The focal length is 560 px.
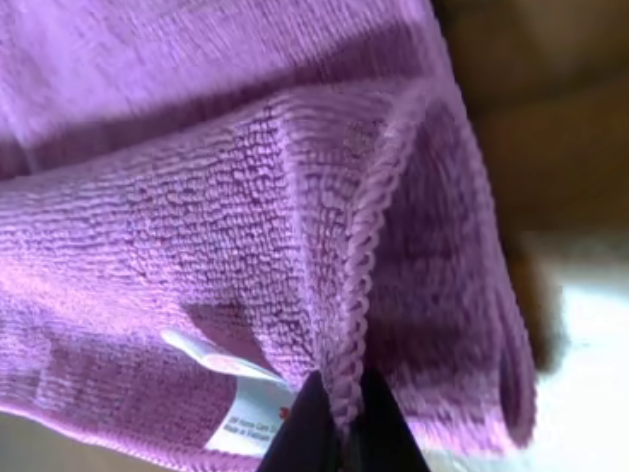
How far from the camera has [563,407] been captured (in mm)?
107

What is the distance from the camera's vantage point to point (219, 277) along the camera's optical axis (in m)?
0.118

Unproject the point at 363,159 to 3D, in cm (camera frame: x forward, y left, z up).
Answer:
(8.9, -0.8, 1.2)

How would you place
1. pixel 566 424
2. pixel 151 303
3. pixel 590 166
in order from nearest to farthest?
pixel 590 166
pixel 566 424
pixel 151 303

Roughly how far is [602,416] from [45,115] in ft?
0.518

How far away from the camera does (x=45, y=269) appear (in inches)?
6.01

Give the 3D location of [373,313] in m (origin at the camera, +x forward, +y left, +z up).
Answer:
(0.100, -0.011, -0.014)

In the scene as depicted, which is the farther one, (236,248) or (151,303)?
(151,303)

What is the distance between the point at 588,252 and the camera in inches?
3.64

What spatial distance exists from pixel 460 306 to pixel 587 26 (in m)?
0.048

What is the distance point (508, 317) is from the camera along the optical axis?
0.318 feet

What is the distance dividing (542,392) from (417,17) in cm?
7.5

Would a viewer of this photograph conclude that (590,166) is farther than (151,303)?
No

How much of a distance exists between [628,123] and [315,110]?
50mm

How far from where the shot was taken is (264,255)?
10.9 cm

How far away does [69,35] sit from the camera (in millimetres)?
141

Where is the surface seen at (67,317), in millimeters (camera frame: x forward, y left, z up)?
(166, 72, -23)

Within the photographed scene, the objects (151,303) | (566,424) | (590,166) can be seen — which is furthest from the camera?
(151,303)

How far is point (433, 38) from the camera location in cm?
9.1

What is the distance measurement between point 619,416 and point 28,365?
0.557 ft

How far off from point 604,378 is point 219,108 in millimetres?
95

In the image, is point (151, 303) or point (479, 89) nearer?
point (479, 89)

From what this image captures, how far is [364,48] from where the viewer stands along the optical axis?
0.323ft
